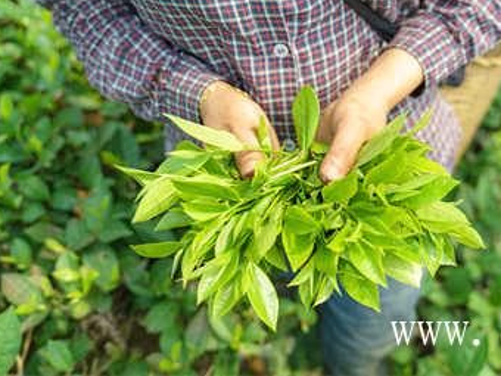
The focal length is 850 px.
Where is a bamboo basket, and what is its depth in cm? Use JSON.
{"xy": [479, 87], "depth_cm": 119.3}
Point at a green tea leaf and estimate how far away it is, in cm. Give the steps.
Location: (208, 134)
Edges: (165, 115), (245, 148)
Apparent span = √((245 − 165)² + (148 − 115)²) = 87 px
Actual span ≈ 7.6 cm
Depth = focal length × actual span / apparent span = 850 × 7.6 / 87 = 74.3 cm
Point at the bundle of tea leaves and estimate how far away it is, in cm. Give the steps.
Location: (301, 217)
Edges: (136, 217), (469, 223)
Apparent span = √((469 − 136)² + (223 − 217)²) = 333 px
Actual span ≈ 29.2 cm
Depth = focal length × actual span / apparent span = 850 × 29.2 / 333 = 74.5 cm
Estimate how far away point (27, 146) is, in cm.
109.2
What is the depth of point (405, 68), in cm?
88.5
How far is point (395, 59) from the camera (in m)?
0.885
